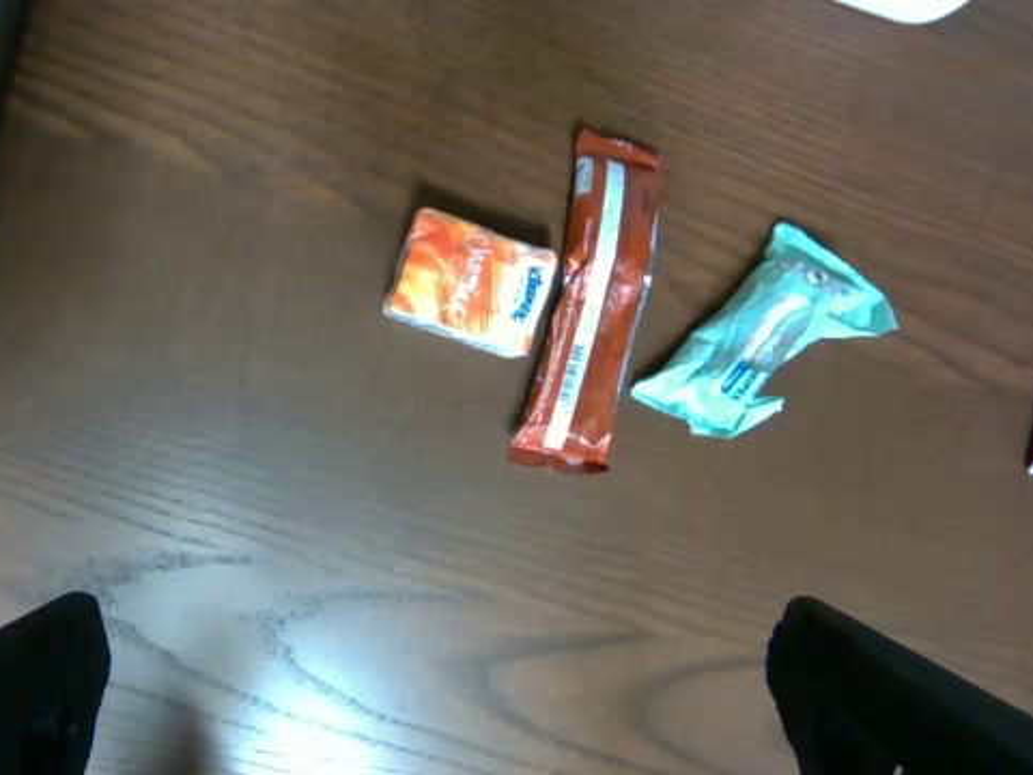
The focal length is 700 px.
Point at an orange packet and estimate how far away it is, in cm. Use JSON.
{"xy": [616, 194], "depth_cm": 34.5}
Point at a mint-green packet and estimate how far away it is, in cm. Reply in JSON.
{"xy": [808, 300], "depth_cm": 34.9}
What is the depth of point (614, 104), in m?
0.369
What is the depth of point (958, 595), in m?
0.416
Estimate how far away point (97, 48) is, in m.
0.333
